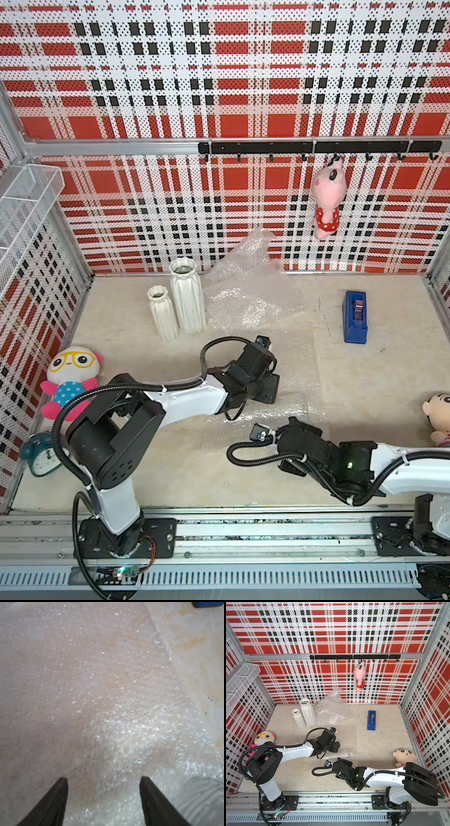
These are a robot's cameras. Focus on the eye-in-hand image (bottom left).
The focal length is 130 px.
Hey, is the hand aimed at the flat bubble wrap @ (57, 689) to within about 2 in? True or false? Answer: false
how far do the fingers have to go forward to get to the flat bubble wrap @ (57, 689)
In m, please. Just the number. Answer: 0.074
